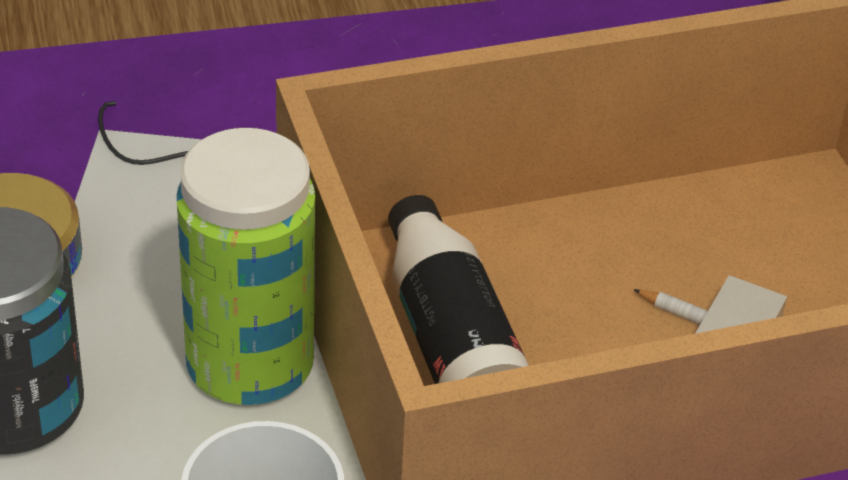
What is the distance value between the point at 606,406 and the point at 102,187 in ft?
1.296

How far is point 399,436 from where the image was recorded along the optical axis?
3.221 feet

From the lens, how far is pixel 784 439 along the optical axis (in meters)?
1.067

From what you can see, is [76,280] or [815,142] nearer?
[76,280]

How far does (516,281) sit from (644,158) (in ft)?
0.409

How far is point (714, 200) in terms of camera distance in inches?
49.42

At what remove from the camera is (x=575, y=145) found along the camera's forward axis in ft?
4.021

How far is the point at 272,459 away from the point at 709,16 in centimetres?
39.9

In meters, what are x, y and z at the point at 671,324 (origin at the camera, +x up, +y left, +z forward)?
(-0.049, -0.145, 1.175)

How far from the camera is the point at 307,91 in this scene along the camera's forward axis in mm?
1134

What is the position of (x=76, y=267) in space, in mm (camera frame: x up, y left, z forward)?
(-16, 205, 1184)

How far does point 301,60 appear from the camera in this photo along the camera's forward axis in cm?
134.5

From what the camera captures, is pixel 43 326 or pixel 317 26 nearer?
pixel 43 326

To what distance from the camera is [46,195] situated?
3.890ft

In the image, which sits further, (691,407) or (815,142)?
(815,142)

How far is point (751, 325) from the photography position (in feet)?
3.320

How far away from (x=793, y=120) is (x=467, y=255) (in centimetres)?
25.8
